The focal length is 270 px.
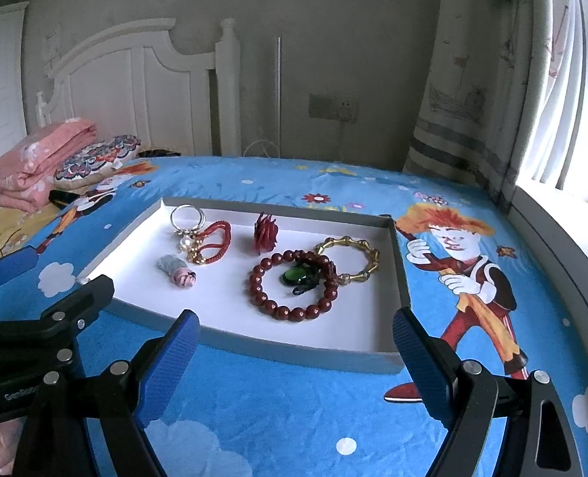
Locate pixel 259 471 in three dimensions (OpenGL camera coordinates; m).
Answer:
(-0.021, -0.139, -0.114)

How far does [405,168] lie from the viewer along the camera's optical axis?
27.75 inches

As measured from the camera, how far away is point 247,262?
270 millimetres

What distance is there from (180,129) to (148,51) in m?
0.41

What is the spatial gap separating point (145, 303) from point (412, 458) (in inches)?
9.87

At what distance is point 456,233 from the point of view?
0.33 metres

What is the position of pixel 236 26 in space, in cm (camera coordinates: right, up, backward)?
(-21.1, 77.5, -74.0)

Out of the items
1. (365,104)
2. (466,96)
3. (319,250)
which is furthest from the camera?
(365,104)

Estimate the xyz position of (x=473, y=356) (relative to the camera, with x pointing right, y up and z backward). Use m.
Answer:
(0.151, -0.099, -0.173)

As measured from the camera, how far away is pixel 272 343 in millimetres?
163

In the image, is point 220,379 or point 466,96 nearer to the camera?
point 220,379

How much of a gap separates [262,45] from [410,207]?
80.8cm

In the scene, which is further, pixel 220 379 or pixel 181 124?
pixel 181 124

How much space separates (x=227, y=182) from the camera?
0.45 metres

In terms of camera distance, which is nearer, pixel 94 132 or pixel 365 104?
pixel 365 104

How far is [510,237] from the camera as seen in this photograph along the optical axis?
12.78 inches

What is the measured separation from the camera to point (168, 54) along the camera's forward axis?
0.81 m

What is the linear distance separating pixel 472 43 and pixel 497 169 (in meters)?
0.34

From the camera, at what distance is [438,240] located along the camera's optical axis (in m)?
0.31

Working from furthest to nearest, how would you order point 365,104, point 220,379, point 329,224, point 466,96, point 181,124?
point 181,124, point 365,104, point 466,96, point 329,224, point 220,379

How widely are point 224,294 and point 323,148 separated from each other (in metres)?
0.84

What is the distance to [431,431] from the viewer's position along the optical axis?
0.13m

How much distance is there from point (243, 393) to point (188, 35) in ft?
3.79
